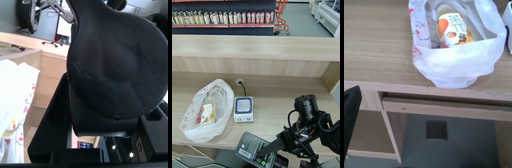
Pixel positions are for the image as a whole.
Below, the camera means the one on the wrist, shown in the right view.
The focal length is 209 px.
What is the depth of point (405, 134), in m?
1.116
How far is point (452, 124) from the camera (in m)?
1.148
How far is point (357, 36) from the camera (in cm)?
50.1
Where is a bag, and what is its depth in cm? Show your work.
Pixel: (458, 58)
Opposite edges: (412, 36), (506, 36)
Apparent span = 506 - 412 = 94 px
Physical span ≈ 17.5 cm
Depth = focal length × physical span / apparent span = 209 × 17.5 / 94 = 38.9 cm
